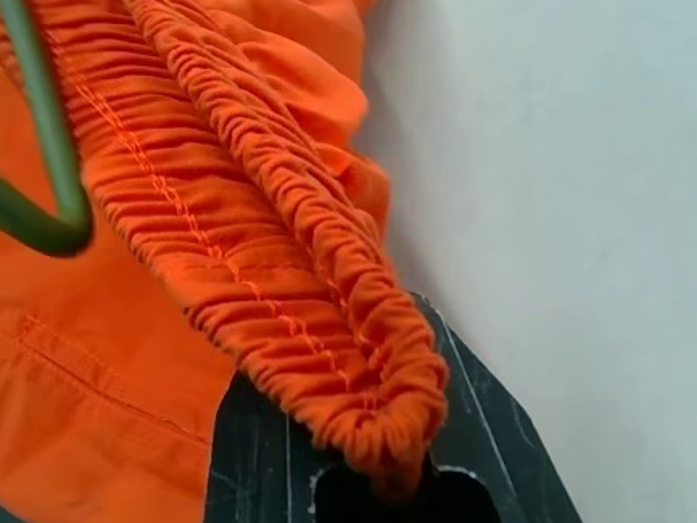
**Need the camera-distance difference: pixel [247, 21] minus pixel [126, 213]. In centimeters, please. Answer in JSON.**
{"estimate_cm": 5.3}

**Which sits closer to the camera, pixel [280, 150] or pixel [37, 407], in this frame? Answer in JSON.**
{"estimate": "pixel [280, 150]"}

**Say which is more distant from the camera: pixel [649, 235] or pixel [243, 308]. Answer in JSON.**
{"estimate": "pixel [649, 235]"}

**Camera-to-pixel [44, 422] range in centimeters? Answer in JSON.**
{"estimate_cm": 16.3}

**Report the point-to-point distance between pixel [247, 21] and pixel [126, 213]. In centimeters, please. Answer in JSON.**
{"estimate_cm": 6.8}

